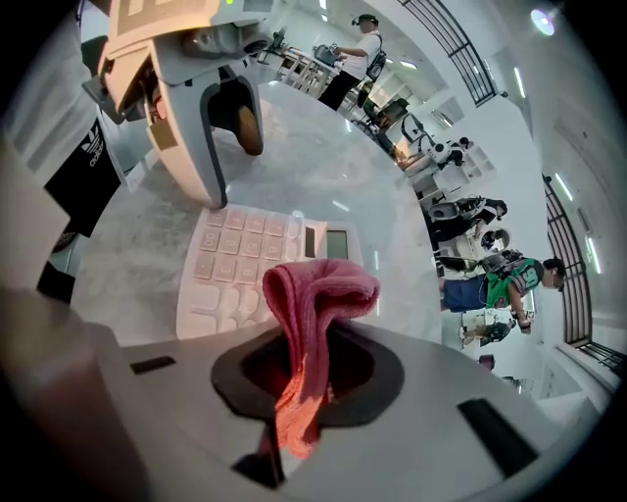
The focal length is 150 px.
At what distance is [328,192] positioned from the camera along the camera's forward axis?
0.719 feet

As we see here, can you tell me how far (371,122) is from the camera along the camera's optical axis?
7.931 feet

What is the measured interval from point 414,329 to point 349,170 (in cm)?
35.8

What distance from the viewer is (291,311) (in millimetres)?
75

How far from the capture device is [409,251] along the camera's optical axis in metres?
0.316

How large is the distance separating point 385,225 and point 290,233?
0.230m

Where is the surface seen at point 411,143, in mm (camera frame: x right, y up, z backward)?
(2424, 2478, -2763)

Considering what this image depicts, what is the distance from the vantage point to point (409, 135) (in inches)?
99.78

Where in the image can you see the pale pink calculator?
[245, 258]

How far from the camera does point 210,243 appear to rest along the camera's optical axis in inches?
4.04

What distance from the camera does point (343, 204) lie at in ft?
0.751

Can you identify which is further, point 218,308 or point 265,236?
point 265,236

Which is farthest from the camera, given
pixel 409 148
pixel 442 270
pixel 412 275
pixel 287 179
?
pixel 409 148

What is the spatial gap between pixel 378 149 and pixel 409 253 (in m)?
0.388

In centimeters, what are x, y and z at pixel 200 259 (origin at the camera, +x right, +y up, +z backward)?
(-8.5, -1.1, -9.6)

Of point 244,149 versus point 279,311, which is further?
point 244,149

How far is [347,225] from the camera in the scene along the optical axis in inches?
5.94

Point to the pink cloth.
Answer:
(316, 289)

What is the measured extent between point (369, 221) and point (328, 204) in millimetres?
94
